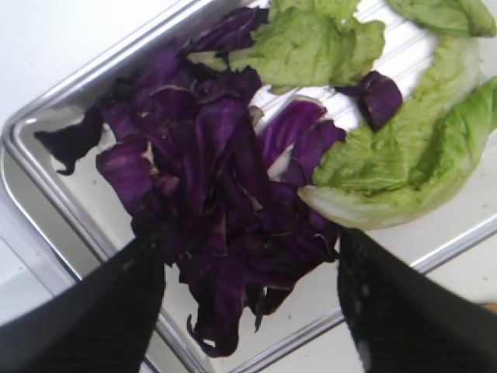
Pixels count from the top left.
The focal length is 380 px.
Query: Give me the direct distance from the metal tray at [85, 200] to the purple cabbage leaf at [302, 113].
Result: 114 mm
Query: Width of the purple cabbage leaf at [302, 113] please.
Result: 14 mm
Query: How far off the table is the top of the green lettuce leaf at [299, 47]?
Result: 29 mm
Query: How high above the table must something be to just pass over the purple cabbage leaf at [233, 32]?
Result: 18 mm
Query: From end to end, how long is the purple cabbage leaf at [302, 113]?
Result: 33 mm
